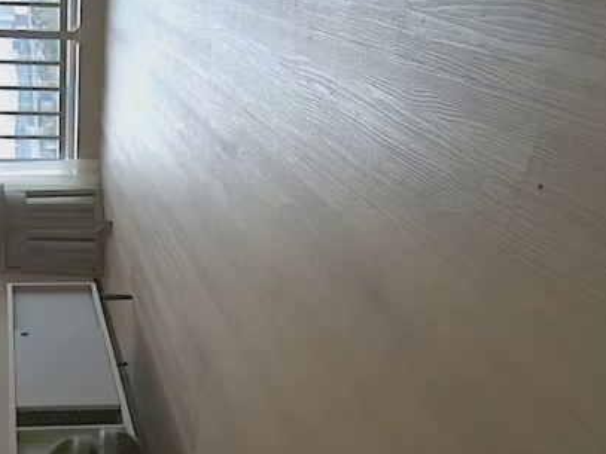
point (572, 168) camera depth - 73.3 centimetres
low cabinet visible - yes
